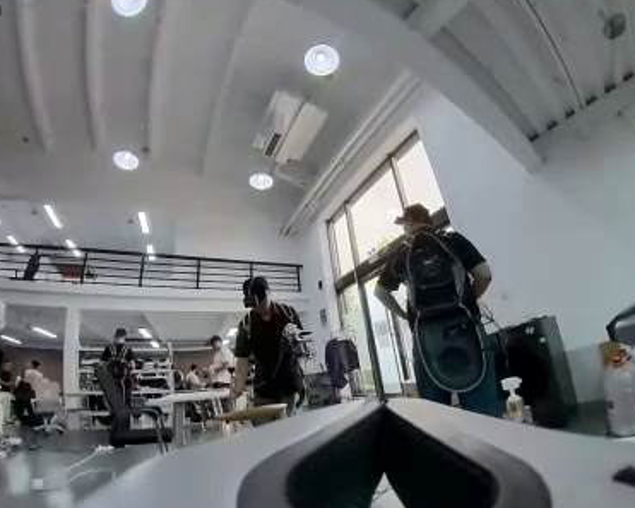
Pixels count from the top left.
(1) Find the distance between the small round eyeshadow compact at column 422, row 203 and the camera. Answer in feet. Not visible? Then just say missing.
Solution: missing
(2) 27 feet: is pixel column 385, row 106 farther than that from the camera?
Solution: No.
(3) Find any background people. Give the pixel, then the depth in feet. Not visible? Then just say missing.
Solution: column 276, row 339, 6.2 feet
